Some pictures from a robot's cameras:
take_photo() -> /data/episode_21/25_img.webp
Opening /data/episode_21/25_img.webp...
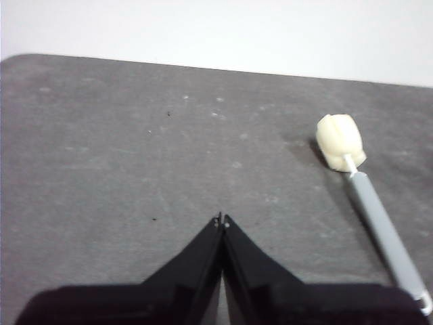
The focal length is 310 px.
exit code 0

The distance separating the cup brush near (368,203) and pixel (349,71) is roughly 54.5 centimetres.
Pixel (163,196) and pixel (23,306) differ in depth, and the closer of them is pixel (23,306).
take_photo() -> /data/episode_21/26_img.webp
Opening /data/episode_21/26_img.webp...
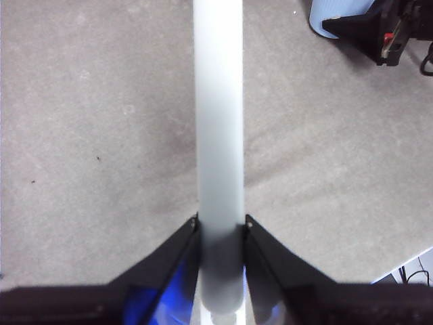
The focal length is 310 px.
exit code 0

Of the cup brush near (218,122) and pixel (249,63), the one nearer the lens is the cup brush near (218,122).
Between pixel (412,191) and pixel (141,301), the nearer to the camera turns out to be pixel (141,301).
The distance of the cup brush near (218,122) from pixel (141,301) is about 6.4 centimetres.
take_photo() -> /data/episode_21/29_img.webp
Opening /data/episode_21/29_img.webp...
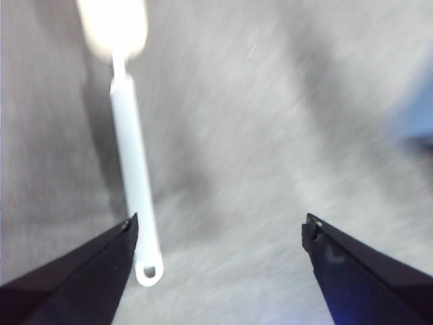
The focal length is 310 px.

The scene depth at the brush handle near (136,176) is 25.3 centimetres.
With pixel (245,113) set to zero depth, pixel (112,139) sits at -6.7 centimetres.
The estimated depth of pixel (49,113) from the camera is 26.2 centimetres.
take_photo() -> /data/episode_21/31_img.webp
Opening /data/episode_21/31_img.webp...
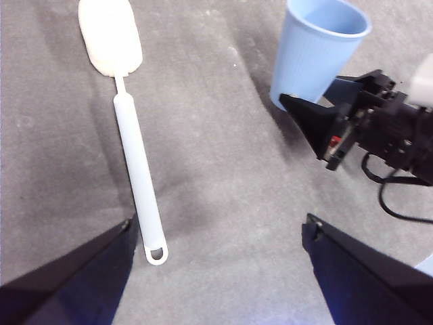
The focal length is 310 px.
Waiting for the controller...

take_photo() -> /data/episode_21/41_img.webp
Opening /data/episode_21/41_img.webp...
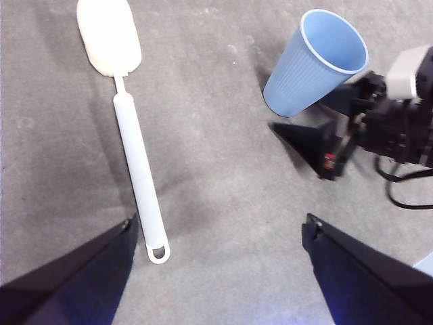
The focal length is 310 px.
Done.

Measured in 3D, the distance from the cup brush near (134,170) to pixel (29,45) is 17.9 centimetres.
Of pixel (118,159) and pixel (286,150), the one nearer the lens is pixel (118,159).
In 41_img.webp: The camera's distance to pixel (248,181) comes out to 34.5 centimetres.
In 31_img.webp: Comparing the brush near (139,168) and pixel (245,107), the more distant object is pixel (245,107).
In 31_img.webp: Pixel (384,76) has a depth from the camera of 33.3 centimetres.
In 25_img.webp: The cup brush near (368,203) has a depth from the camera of 32.5 centimetres.
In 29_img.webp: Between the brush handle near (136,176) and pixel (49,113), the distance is 9.3 centimetres.
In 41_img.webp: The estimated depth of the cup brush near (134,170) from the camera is 28.7 centimetres.
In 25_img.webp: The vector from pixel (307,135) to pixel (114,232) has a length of 34.4 centimetres.
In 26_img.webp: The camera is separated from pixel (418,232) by 32.7 centimetres.
